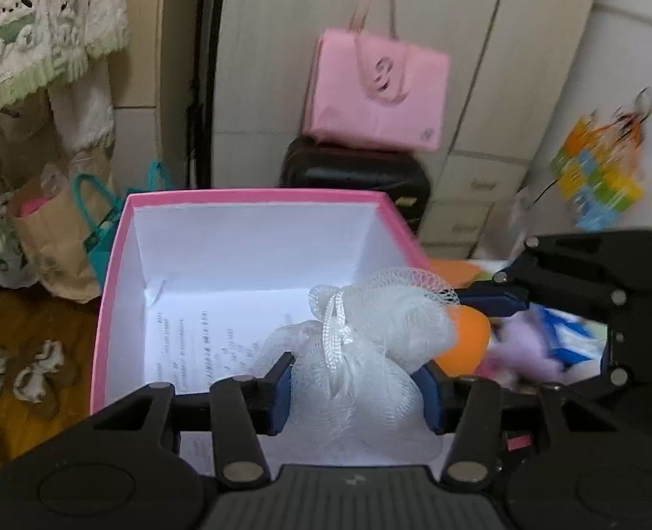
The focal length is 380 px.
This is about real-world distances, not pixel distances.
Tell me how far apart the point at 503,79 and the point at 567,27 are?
0.973 ft

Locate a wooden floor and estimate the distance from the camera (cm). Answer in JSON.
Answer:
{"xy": [40, 324], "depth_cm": 95.9}

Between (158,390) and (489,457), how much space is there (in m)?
0.078

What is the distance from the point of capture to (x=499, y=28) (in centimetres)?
82.8

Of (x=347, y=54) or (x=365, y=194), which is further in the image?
(x=347, y=54)

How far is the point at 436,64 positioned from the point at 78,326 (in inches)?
48.98

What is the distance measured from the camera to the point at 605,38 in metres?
0.779

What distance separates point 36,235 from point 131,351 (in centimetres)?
75.2

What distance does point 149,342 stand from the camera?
28.7 cm

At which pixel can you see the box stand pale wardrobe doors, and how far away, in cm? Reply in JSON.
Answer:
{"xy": [297, 57], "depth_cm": 83.6}

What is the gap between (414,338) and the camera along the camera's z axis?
117mm

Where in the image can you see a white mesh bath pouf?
(364,355)

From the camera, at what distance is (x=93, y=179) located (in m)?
0.835

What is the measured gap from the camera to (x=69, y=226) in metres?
0.776

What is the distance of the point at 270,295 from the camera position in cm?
34.9

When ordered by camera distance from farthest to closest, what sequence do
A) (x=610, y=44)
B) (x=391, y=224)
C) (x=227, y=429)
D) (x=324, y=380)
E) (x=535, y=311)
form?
(x=610, y=44) → (x=535, y=311) → (x=391, y=224) → (x=324, y=380) → (x=227, y=429)

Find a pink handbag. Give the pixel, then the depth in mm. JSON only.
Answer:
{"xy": [379, 93], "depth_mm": 819}

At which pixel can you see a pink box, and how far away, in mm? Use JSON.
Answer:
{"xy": [112, 283], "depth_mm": 208}

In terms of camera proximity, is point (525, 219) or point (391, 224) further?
point (525, 219)

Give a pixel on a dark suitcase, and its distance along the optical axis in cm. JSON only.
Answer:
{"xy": [353, 170], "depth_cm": 85.6}

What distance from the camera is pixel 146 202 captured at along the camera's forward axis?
0.263 meters

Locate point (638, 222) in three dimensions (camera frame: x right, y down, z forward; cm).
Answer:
(78.5, -11.2, 72.6)

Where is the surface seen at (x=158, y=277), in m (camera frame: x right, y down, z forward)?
(-0.146, 0.010, 0.312)
